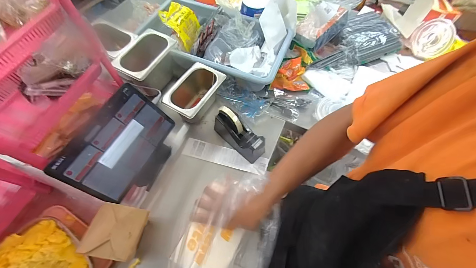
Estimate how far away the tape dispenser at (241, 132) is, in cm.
57.6
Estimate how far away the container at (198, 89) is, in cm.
63.6
